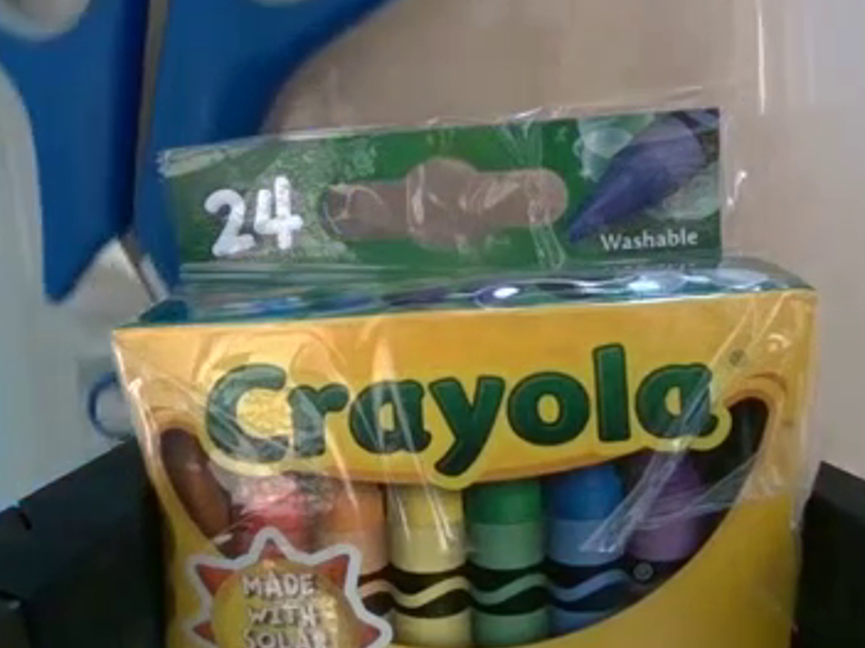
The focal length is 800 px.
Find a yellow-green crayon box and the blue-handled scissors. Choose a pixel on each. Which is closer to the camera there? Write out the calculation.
Yellow-green crayon box: pixel (476, 464), depth ≈ 7.7 cm
Blue-handled scissors: pixel (247, 28), depth ≈ 11.2 cm
Depths: 7.7 < 11.2
Answer: yellow-green crayon box
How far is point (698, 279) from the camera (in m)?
0.080
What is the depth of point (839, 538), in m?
0.076
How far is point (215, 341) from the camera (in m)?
0.077
